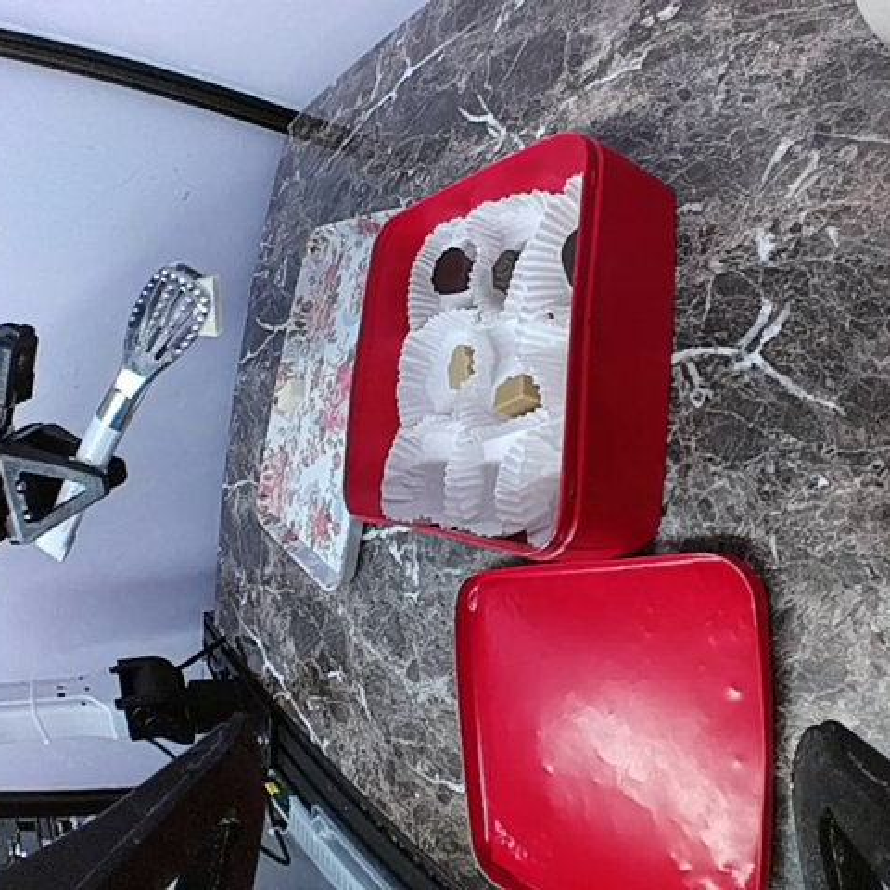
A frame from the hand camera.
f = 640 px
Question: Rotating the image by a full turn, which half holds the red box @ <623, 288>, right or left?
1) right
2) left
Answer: 1

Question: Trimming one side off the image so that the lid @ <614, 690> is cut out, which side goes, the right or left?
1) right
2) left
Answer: 1

